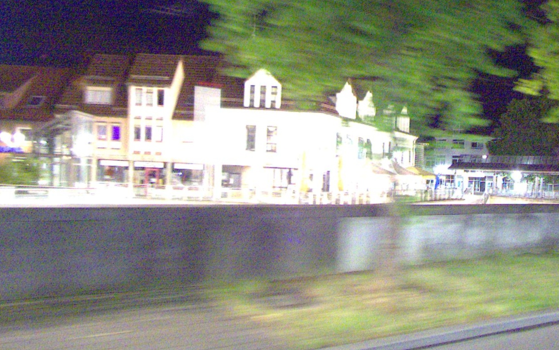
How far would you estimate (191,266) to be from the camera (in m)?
6.19

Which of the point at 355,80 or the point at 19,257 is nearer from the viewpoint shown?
the point at 19,257

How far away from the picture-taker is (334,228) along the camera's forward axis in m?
7.23

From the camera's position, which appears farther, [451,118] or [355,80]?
[355,80]

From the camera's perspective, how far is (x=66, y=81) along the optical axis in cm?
4279

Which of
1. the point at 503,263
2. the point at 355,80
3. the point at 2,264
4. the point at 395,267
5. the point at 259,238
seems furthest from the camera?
the point at 355,80

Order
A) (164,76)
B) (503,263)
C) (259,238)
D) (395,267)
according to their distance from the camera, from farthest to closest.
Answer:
1. (164,76)
2. (503,263)
3. (259,238)
4. (395,267)

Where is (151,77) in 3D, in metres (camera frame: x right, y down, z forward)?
(-10.23, -7.56, 39.88)

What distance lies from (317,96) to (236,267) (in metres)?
3.62

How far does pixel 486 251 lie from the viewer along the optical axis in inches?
347

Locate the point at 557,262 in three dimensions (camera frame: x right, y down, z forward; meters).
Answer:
(5.00, 1.50, 8.16)

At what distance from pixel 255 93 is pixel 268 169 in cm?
693

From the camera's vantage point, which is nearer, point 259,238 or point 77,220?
point 77,220

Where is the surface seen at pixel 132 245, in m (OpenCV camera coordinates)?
(-1.74, 0.81, 5.90)

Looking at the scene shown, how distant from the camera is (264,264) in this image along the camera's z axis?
6716 millimetres

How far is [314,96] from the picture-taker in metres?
8.79

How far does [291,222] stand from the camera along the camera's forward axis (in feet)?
22.4

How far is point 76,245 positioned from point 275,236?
2.51 meters

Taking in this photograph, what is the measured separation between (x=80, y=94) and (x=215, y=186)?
13696 mm

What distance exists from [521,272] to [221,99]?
111 feet

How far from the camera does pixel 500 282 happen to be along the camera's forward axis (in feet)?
22.2

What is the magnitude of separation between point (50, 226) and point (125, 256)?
2.82 ft

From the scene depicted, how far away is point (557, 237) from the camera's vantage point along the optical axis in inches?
410
